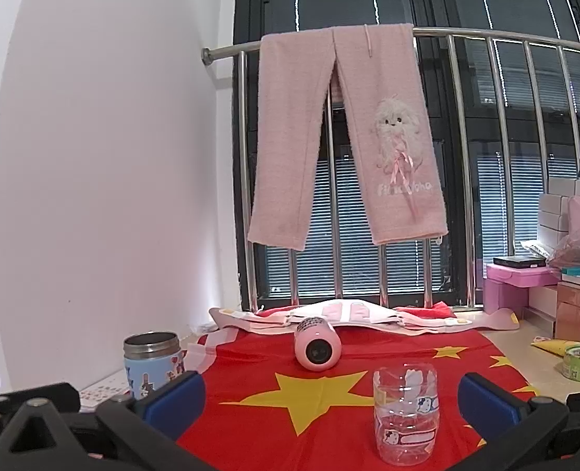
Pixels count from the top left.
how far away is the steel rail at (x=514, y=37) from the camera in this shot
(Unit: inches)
38.3 inches

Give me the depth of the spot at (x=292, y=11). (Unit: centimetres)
127.7 centimetres

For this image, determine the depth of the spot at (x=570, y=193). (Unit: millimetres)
828 millimetres

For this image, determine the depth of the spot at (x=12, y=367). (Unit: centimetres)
43.7 centimetres

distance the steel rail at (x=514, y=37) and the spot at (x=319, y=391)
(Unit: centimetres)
118.0 centimetres

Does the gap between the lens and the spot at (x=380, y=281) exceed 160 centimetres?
no

